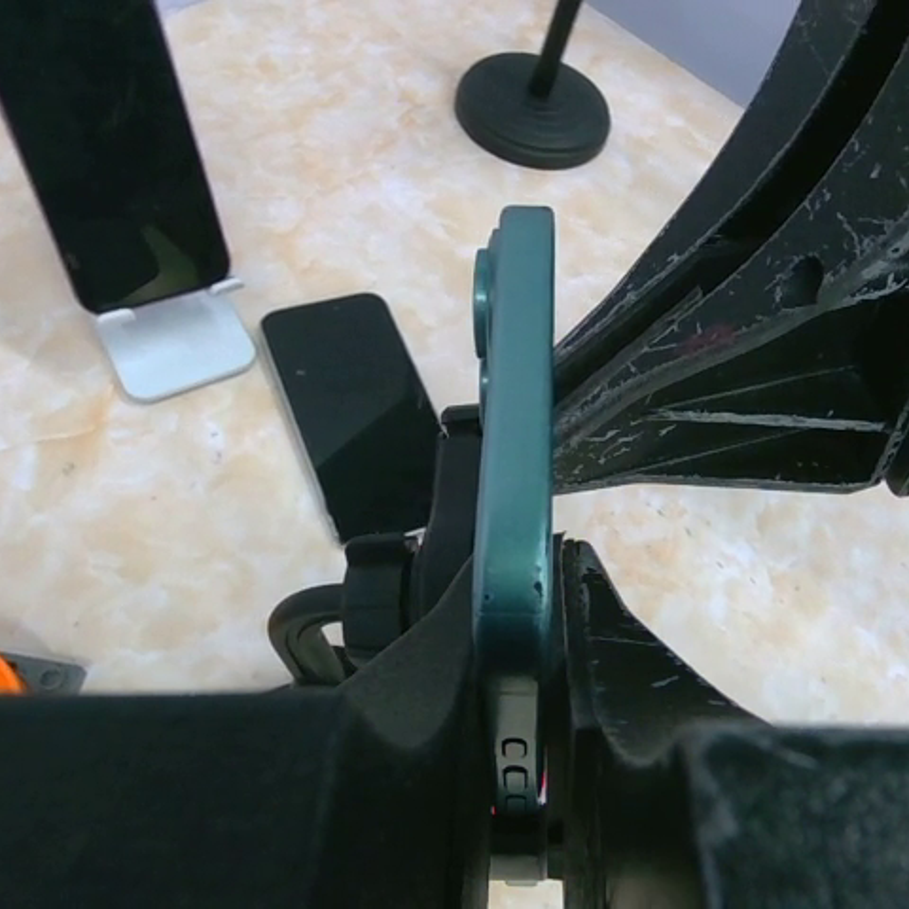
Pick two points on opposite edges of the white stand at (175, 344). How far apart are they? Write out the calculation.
True span ≈ 6.5 cm
Opposite edges: (112, 362), (241, 326)
Span in pixels = √((241 − 112)² + (362 − 326)²) = 134 px
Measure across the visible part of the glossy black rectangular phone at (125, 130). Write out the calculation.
True span ≈ 6.7 cm
Opposite edges: (24, 161), (183, 114)
Span in pixels = √((183 − 24)² + (161 − 114)²) = 166 px
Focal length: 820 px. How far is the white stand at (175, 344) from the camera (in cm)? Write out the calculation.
Depth = focal length × true span / span in pixels = 820 × 6.5 / 134 = 39.8 cm
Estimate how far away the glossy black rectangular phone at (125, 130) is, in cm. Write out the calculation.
Depth = focal length × true span / span in pixels = 820 × 6.7 / 166 = 33.1 cm
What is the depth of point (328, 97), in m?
0.557
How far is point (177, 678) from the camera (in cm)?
34.2
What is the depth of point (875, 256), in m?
0.119
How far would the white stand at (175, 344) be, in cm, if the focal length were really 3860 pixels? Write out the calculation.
Depth = focal length × true span / span in pixels = 3860 × 6.5 / 134 = 187.2 cm
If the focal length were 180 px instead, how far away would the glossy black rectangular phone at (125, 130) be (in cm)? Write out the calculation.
Depth = focal length × true span / span in pixels = 180 × 6.7 / 166 = 7.3 cm
